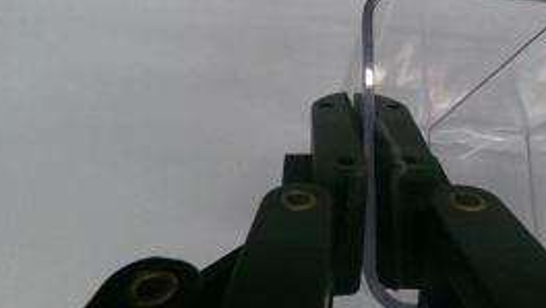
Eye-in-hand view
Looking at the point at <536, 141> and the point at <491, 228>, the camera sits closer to the point at <491, 228>.
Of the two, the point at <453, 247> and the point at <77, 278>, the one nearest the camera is the point at <453, 247>.
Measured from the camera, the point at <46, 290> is 0.173 m away.
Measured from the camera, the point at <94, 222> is 0.179 m away.
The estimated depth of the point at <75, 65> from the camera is 0.190 m.
